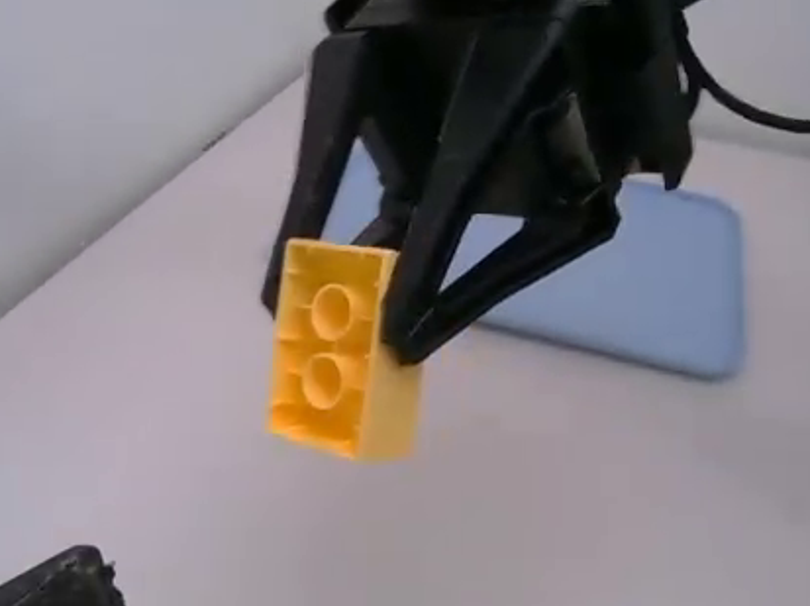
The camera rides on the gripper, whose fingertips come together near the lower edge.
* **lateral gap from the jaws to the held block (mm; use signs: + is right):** -32
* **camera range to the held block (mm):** 176
